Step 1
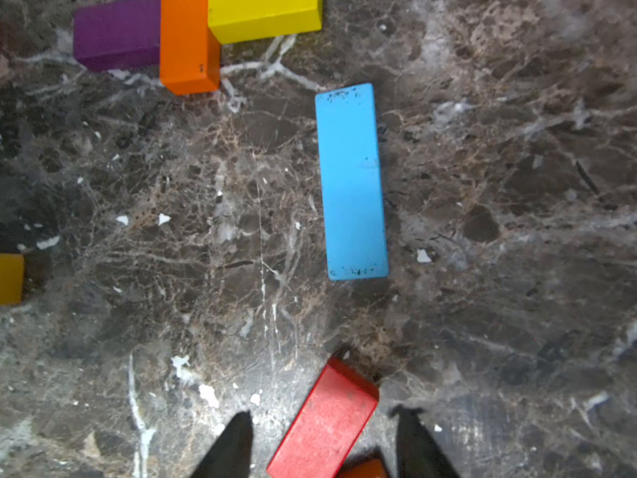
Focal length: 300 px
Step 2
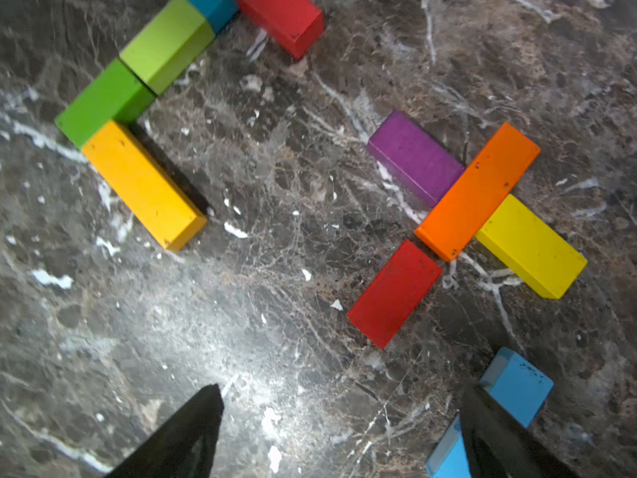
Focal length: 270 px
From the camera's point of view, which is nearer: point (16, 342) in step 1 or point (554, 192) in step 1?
point (554, 192) in step 1
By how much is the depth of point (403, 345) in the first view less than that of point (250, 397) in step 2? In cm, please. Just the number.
2.9
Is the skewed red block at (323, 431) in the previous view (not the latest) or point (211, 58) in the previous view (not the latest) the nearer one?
skewed red block at (323, 431) in the previous view (not the latest)
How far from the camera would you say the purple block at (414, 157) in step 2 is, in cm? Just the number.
17.2
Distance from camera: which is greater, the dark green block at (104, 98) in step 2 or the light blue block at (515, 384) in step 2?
dark green block
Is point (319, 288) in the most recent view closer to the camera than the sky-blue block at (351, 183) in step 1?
No
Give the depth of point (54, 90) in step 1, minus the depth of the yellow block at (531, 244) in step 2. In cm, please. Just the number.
4.5
